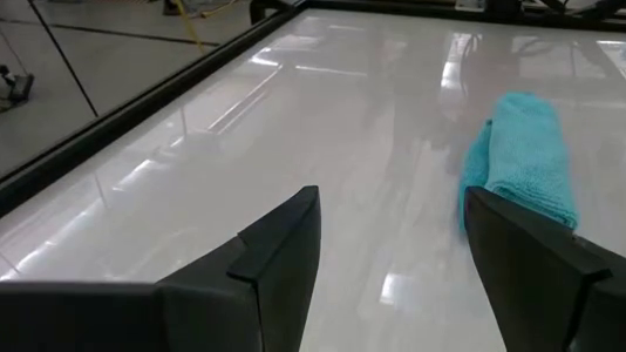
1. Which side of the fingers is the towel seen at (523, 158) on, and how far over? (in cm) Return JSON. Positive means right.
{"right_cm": 10}
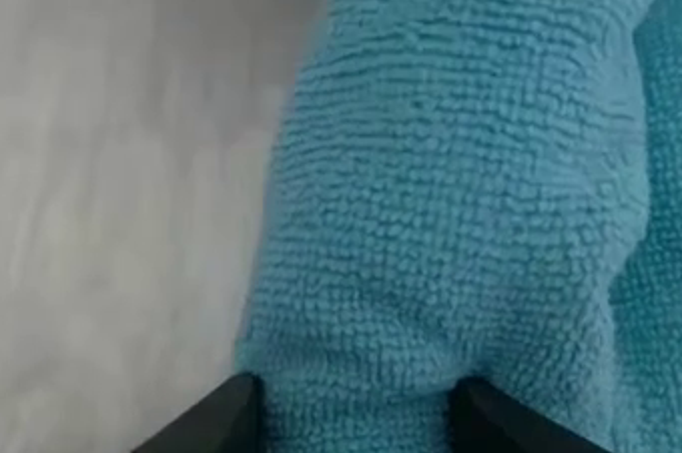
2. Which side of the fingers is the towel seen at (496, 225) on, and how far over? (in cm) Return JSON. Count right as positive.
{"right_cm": 2}
